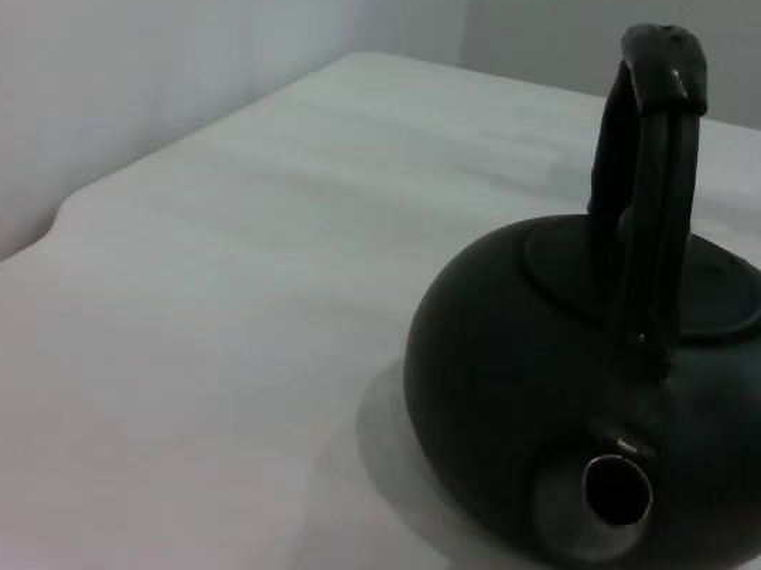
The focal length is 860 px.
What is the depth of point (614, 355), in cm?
23.8
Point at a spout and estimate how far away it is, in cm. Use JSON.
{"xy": [593, 502], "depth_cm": 18.5}
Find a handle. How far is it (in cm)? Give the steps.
Location: (645, 160)
Edges: (624, 346), (663, 27)
Size in the image = √((663 - 624)² + (346 - 27)²) = 321 px
Real size ≈ 9.4 cm
Depth = focal length · real size / size in the image = 860 · 9.4 / 321 = 25.2 cm
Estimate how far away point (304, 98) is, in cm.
64.7
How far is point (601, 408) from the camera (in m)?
0.23
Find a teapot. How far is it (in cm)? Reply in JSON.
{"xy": [583, 371], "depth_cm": 23.8}
